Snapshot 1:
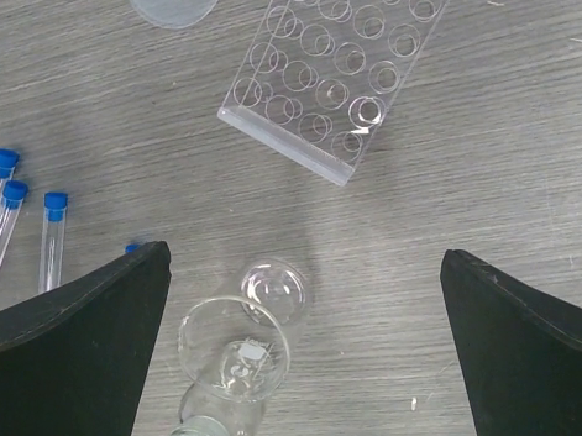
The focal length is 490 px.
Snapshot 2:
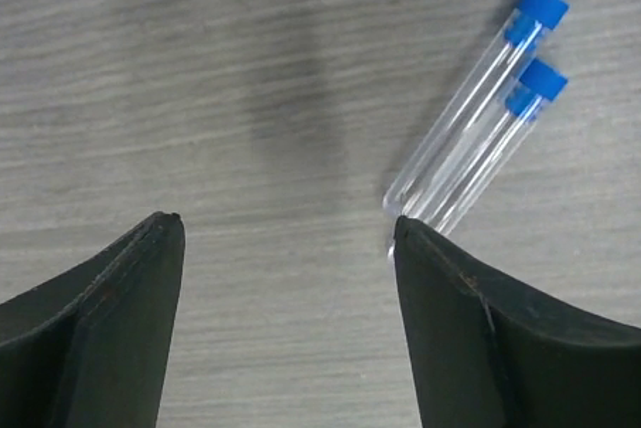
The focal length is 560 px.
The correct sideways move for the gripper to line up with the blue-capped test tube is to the right.
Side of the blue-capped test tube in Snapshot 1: left.
